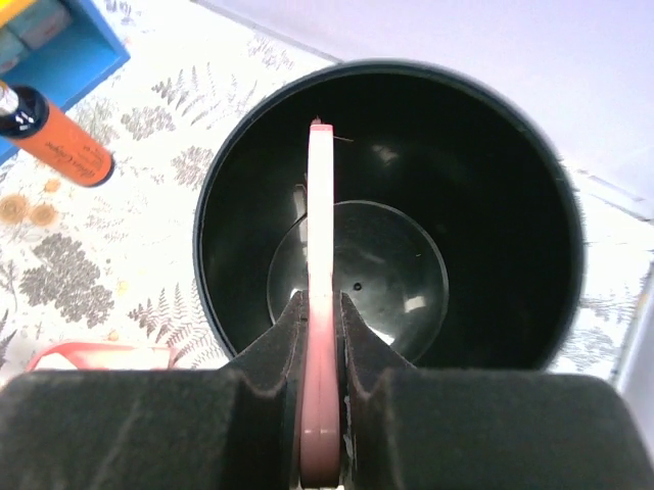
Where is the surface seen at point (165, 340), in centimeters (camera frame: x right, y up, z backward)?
(-18.8, -10.5, -46.2)

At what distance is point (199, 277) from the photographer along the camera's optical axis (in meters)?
0.21

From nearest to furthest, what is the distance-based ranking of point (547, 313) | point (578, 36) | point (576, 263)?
point (576, 263), point (547, 313), point (578, 36)

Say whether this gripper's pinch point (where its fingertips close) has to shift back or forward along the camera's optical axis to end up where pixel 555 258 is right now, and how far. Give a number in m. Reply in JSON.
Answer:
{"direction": "forward", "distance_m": 0.086}

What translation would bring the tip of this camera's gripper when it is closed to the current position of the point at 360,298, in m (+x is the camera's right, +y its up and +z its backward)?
(0.038, -0.036, -0.299)

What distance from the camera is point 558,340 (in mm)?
218

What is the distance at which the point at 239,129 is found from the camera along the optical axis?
0.23 meters

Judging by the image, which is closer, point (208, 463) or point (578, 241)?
point (208, 463)

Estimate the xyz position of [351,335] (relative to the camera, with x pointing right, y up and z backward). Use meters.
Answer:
(0.006, -0.021, -0.099)

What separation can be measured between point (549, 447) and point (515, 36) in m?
0.47

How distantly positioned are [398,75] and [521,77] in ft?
0.88

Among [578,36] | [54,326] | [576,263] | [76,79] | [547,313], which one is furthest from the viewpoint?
[76,79]

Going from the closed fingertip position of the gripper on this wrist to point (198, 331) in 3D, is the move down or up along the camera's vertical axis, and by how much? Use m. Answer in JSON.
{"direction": "down", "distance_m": 0.076}

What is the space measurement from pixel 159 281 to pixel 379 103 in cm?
34.0

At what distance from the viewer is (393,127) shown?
0.30 meters

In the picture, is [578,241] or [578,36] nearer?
[578,241]

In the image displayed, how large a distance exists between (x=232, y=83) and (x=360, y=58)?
0.17 metres

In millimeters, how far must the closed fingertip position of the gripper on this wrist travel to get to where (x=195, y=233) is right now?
104

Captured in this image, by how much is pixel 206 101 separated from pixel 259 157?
31.1cm

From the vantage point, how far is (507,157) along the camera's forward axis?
0.26m

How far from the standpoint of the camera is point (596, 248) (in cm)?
48.9

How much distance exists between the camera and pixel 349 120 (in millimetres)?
291

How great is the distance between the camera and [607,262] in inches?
19.08

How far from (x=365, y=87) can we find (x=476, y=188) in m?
0.12

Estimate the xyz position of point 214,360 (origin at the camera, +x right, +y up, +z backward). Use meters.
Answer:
(-0.130, -0.127, -0.458)

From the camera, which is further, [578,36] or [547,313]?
[578,36]

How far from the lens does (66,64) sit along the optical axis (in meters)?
0.53
